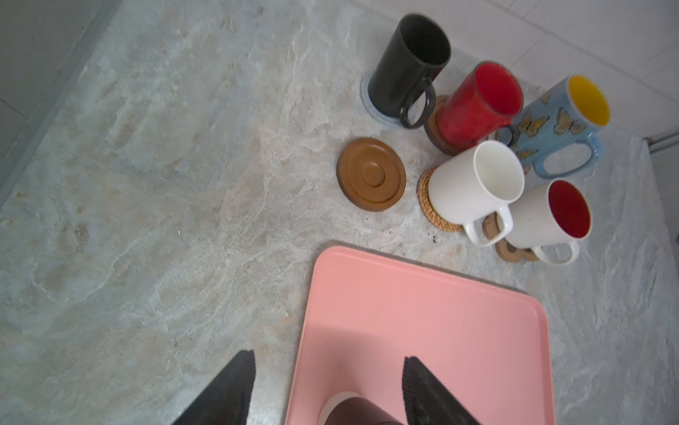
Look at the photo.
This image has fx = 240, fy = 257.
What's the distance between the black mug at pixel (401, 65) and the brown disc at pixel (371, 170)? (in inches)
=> 5.3 inches
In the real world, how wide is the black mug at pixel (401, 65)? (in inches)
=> 3.1 inches
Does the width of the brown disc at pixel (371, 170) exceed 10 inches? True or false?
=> False
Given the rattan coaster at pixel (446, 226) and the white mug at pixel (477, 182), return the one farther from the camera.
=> The rattan coaster
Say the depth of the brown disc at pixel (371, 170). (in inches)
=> 14.5 inches
